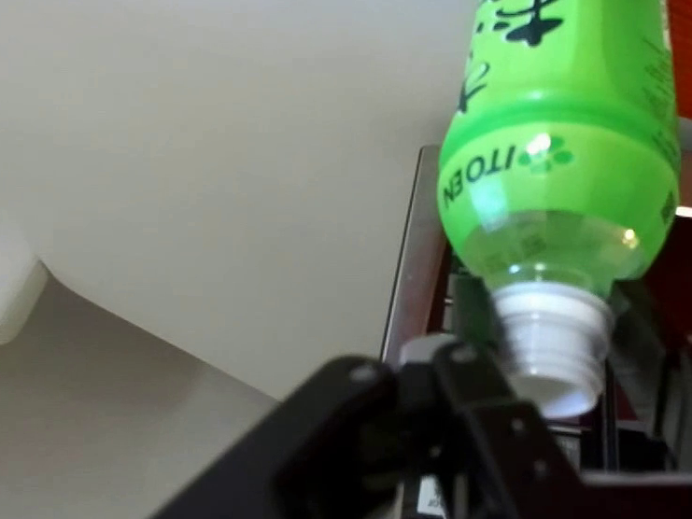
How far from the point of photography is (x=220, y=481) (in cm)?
9.6

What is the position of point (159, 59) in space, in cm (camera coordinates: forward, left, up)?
(38.5, 10.0, 10.9)

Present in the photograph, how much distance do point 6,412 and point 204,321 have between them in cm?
30.4

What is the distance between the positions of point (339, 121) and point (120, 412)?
1.741ft

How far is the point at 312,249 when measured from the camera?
50.3 cm

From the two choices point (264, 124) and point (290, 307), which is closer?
point (264, 124)

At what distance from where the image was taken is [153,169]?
0.47 meters

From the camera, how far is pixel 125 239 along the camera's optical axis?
546mm

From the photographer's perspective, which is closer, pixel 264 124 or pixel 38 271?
pixel 264 124

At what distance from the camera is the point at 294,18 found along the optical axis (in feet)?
1.12

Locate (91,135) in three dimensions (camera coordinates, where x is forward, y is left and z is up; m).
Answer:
(0.453, 0.159, 0.079)

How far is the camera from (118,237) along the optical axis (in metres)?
0.55

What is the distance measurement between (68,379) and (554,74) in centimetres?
75.3

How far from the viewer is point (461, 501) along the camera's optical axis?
108 mm

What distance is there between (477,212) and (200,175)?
12.59 inches

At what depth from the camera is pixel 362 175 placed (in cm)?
42.5

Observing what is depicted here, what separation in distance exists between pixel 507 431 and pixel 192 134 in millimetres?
369

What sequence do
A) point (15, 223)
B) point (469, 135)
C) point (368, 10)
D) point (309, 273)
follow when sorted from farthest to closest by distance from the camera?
point (15, 223) > point (309, 273) > point (368, 10) > point (469, 135)

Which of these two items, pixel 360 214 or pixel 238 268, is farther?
pixel 238 268

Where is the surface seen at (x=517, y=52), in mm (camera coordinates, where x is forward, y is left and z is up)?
(178, -46, 55)

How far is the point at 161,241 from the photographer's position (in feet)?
1.76

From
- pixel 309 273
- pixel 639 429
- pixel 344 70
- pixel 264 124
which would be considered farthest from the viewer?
pixel 309 273

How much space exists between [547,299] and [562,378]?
19mm
